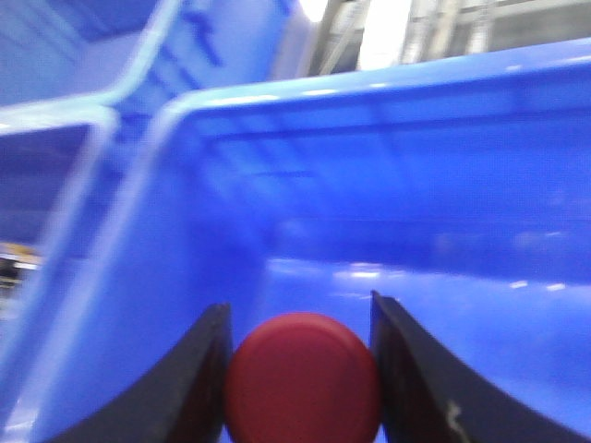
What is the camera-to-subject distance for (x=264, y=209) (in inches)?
15.41

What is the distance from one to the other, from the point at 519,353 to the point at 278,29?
42.1 cm

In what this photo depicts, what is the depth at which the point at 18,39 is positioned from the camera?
673 mm

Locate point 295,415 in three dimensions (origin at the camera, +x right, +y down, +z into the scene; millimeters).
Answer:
(0, 43, 96)

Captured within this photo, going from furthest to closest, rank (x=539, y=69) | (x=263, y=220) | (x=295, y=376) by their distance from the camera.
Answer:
1. (x=263, y=220)
2. (x=539, y=69)
3. (x=295, y=376)

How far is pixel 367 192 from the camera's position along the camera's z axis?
0.339 meters

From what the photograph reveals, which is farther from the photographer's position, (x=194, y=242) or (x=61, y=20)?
(x=61, y=20)

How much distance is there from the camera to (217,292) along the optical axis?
1.132 feet

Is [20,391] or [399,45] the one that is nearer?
[20,391]

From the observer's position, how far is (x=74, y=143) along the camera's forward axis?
1.231 ft

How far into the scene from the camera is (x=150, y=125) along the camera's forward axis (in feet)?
1.200

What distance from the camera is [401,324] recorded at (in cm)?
9.6

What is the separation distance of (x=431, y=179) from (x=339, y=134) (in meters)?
0.072

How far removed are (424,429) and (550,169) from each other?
23.5 cm

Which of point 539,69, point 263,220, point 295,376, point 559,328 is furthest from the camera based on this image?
point 263,220

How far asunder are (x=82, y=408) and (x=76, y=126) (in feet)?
0.672

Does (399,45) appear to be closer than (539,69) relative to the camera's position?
No

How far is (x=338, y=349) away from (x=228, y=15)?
0.415 m

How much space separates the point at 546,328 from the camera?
11.68 inches

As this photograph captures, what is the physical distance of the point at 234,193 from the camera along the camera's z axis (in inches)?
14.11

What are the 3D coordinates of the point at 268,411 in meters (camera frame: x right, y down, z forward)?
(-0.005, 0.042, 0.097)

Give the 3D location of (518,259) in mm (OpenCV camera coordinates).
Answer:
(158, 34, 320)

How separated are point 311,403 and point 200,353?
2.7 cm
